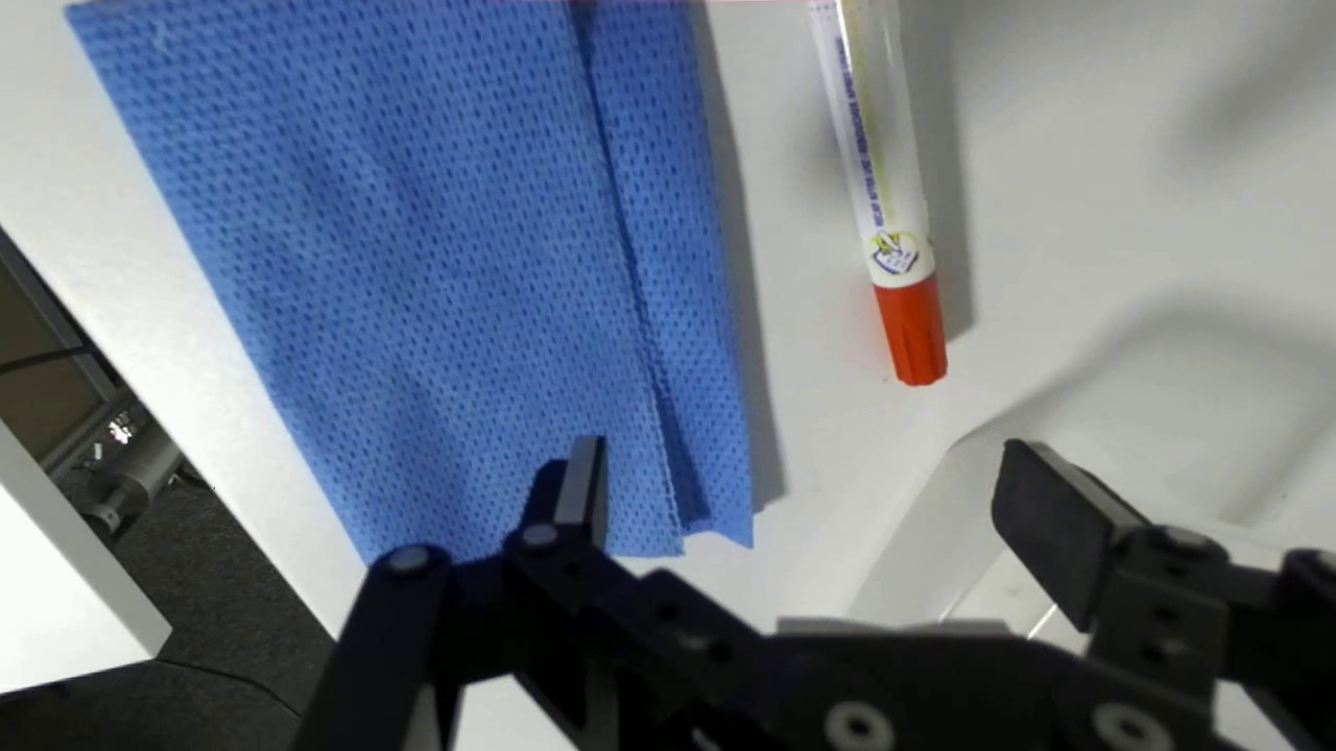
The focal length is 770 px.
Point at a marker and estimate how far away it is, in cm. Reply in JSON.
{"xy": [860, 50], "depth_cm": 17.5}
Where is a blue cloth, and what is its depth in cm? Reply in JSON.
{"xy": [429, 158], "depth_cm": 18.7}
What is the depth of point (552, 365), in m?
0.222
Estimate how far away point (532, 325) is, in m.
0.215
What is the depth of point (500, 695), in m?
0.306
